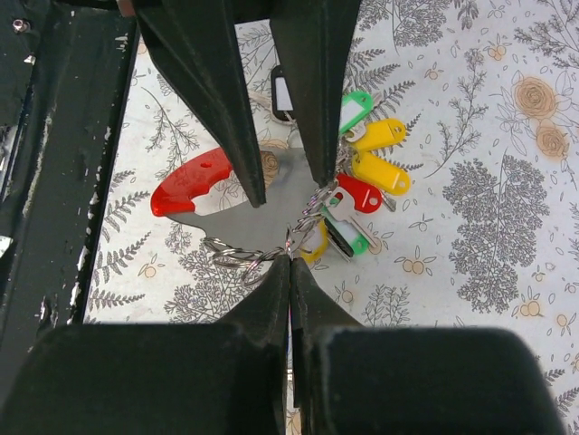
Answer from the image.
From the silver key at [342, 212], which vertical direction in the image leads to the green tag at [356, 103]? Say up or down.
Up.
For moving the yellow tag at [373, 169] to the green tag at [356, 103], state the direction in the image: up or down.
Up.
